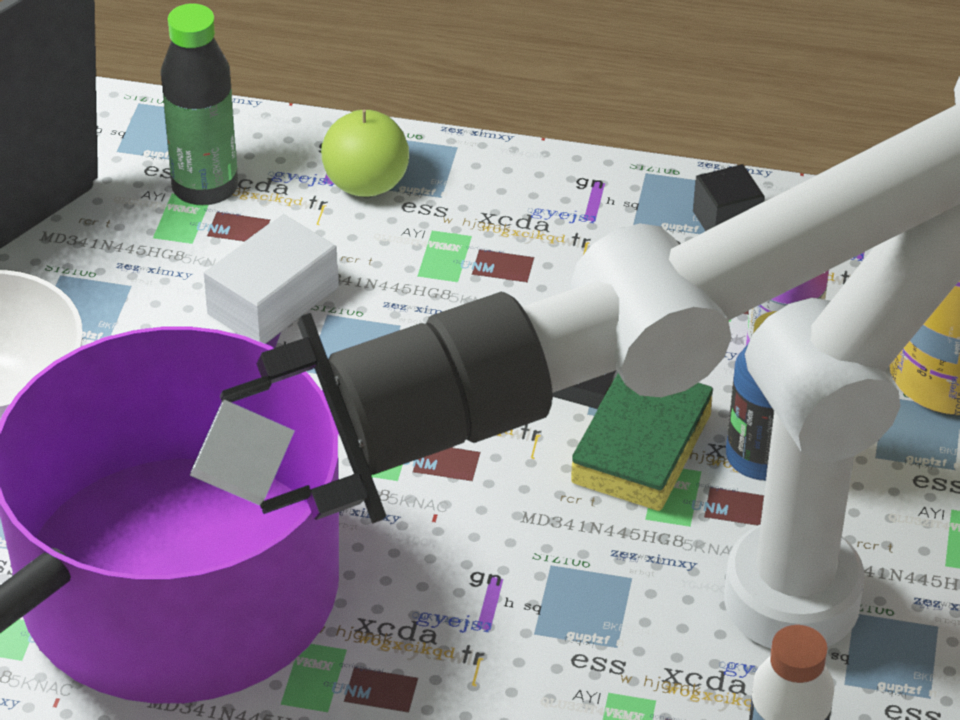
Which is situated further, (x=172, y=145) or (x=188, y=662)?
(x=172, y=145)

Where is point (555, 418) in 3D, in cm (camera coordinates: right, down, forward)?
(4.8, 3.8, 175.3)

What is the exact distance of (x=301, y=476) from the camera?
1683 millimetres

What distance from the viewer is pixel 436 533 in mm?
1683

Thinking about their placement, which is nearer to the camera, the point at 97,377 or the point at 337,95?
the point at 97,377

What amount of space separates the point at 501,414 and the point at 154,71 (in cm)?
170.8

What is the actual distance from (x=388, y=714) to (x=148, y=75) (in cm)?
154.4

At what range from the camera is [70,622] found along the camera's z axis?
1.56m

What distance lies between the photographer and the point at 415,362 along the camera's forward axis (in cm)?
136.5

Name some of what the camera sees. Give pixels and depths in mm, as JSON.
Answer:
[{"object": "block", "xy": [242, 452], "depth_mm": 1360}]

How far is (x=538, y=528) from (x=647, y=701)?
5.79 inches

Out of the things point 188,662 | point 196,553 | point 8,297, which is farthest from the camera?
point 8,297

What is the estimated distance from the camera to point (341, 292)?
1834 mm

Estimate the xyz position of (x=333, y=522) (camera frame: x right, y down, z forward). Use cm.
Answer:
(-8.5, 9.5, 159.0)

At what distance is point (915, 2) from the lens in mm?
3107

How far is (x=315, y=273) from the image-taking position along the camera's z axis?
1.80m

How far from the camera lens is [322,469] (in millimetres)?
1646

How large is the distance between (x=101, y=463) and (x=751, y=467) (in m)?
0.41
